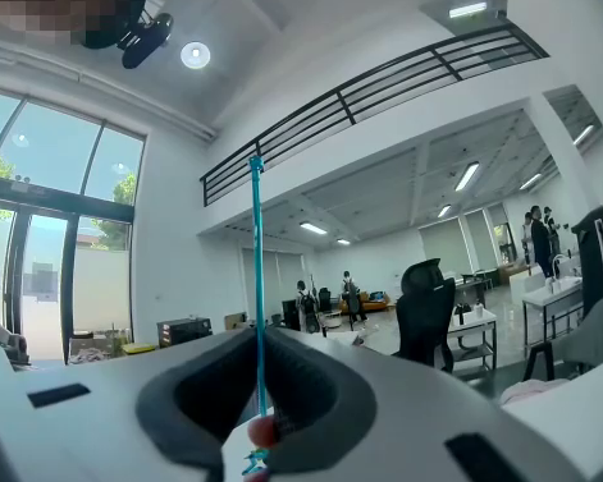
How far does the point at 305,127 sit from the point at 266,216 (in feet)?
6.033

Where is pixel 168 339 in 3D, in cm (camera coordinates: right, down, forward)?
(-153.3, 121.4, 181.3)

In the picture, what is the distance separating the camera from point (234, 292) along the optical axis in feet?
12.374

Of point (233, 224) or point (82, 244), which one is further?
point (233, 224)

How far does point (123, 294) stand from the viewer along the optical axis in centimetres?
214.6

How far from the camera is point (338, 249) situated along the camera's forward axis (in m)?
6.082

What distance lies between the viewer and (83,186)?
1.761 m

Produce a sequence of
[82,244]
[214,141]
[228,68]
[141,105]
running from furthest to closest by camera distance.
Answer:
[214,141], [228,68], [141,105], [82,244]

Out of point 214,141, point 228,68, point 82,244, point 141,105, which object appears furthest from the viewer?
point 214,141

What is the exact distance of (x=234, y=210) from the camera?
2865mm

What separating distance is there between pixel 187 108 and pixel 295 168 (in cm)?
317.7

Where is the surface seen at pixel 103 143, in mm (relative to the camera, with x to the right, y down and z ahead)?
(-3433, -1766, 2068)

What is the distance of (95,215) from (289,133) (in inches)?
132.16

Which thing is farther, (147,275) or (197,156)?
(197,156)

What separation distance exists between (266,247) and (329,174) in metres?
3.223

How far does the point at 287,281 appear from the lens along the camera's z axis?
556.9cm

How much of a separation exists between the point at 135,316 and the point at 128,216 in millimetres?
1654

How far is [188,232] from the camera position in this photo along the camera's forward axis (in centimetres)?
312.4

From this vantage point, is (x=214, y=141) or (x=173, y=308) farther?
(x=214, y=141)

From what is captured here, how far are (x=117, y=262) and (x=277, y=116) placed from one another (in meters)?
3.619

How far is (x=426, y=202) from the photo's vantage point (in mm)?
4387

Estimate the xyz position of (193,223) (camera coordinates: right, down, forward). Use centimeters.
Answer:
(-201.9, -33.8, 326.2)

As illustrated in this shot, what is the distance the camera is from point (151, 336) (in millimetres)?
2160
